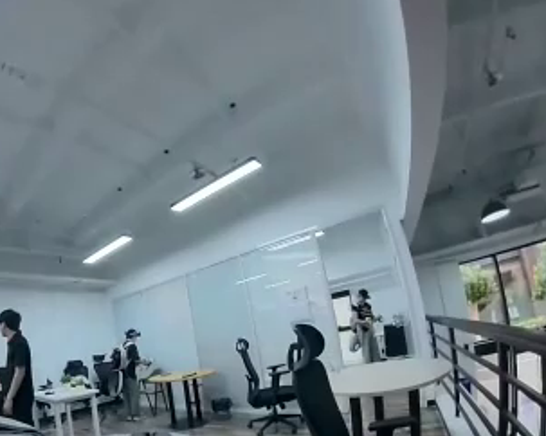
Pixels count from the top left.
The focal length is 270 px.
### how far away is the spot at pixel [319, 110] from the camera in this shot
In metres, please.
The camera is 3.681 metres from the spot at pixel [319, 110].

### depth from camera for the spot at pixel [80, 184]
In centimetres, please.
Estimated at 348.7 centimetres.

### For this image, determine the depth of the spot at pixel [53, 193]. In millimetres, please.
Close to 3360 millimetres.

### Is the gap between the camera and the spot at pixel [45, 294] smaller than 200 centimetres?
no

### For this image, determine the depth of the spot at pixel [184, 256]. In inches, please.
It's roughly 178.7 inches from the lens.

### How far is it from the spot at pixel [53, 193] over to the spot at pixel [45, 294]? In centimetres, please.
215.9 centimetres

